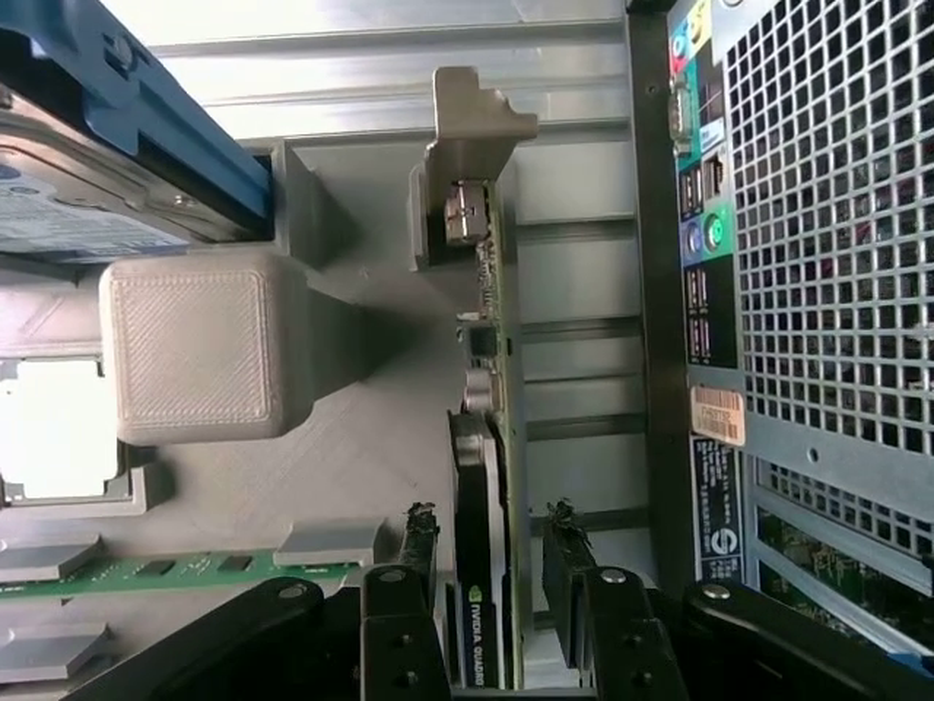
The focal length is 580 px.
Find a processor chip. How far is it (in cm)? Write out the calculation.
Location: (51, 424)
Edge pixels: (56, 362), (60, 499)
Apparent span = sqrt((60 - 56)^2 + (499 - 362)^2) = 137 px
Physical span: about 5.0 cm
Distance from the camera = focal length * physical span / apparent span = 580 * 5.0 / 137 = 21.2 cm
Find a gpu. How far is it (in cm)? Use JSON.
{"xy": [479, 468], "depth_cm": 15.3}
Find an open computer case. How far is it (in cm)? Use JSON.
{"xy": [817, 219], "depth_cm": 14.0}
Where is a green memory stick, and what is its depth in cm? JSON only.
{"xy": [148, 573], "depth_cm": 20.8}
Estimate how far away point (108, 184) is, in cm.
12.2
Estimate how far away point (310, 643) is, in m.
0.093
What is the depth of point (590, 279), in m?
0.233
